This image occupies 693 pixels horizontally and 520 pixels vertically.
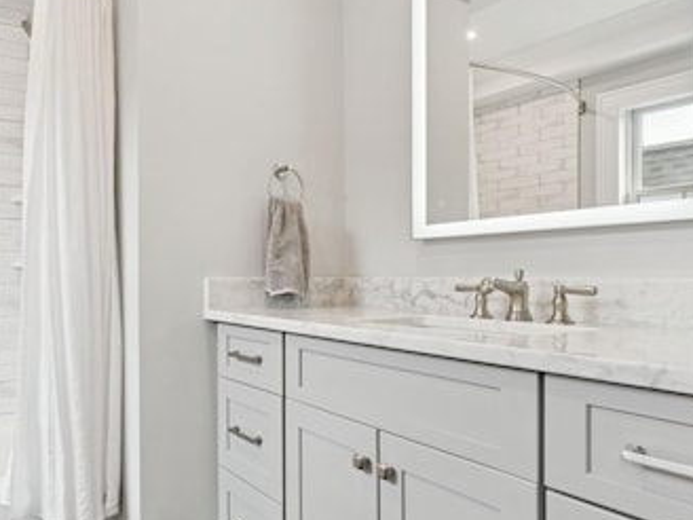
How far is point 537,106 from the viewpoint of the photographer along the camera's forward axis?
167 cm

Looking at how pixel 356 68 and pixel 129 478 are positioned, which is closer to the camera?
pixel 129 478

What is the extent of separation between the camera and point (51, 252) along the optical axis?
1.58m

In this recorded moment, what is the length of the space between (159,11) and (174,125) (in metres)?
0.36

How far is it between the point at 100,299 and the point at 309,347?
76 cm

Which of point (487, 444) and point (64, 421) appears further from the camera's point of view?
point (64, 421)

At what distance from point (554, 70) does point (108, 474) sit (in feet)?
5.86

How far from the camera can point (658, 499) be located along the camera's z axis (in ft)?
2.66

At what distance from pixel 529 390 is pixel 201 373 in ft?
3.66

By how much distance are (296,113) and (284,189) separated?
0.29 metres

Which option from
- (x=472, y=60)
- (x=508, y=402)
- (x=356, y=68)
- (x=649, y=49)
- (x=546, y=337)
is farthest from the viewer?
(x=356, y=68)

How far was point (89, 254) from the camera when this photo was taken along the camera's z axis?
1623 millimetres

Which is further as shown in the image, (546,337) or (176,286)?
(176,286)

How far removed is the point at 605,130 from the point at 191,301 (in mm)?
1230

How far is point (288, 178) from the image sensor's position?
199 centimetres

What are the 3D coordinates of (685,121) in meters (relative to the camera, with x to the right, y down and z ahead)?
(0.70, -0.30, 1.38)

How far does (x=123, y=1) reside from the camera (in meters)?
1.72

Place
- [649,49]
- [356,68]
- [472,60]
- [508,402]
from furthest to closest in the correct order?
[356,68], [472,60], [649,49], [508,402]

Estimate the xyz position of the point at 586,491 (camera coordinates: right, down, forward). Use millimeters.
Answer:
(331, 337, 876)

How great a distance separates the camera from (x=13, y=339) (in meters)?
2.37

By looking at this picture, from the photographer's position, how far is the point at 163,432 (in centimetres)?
164

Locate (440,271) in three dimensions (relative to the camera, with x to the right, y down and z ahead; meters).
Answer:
(0.28, 0.04, 1.87)

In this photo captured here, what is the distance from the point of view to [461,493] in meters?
1.03
